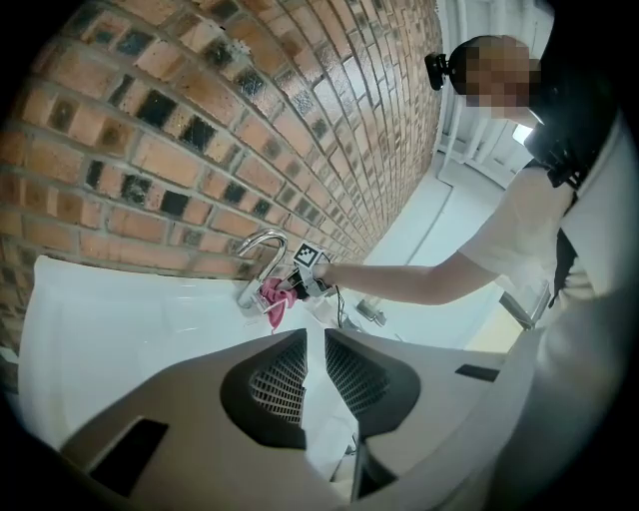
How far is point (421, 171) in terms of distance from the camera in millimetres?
1216

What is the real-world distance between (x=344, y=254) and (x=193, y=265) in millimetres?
839

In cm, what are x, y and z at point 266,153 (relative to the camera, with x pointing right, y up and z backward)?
(-10.1, 20.2, -26.5)

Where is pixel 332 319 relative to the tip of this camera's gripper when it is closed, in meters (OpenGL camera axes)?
(0.071, -0.263, -0.551)

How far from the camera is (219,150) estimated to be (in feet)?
0.661

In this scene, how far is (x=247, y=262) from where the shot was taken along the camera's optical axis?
41.9cm

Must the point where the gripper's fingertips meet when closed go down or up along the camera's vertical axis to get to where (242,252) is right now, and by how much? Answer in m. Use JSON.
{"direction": "up", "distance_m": 0.054}

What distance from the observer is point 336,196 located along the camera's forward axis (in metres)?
0.528

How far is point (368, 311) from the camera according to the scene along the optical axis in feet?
3.749

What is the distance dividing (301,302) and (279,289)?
27.8 centimetres

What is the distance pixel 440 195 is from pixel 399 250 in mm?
796

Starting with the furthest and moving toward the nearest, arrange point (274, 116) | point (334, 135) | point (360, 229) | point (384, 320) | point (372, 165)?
point (384, 320) → point (360, 229) → point (372, 165) → point (334, 135) → point (274, 116)

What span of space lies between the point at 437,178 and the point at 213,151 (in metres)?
2.053

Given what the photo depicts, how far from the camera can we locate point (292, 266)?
24.18 inches

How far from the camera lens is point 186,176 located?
0.188m

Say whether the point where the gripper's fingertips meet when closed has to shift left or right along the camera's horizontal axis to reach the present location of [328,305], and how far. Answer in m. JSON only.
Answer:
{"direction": "right", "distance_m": 0.049}

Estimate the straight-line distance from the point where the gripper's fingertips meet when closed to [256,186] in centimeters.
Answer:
30.4

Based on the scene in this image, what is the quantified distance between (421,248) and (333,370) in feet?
5.465

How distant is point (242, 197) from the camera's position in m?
0.290

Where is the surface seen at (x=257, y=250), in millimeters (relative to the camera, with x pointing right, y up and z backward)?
(-171, 6, -419)

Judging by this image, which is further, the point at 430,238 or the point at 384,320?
the point at 430,238

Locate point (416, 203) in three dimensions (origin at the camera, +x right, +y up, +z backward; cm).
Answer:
(110.7, 54.0, -142.5)

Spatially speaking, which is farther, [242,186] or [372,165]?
[372,165]

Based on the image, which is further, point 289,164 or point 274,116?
point 289,164

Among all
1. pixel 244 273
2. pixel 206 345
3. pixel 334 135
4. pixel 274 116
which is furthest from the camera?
pixel 244 273

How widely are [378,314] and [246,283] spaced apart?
1173 millimetres

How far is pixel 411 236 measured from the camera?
4.647 ft
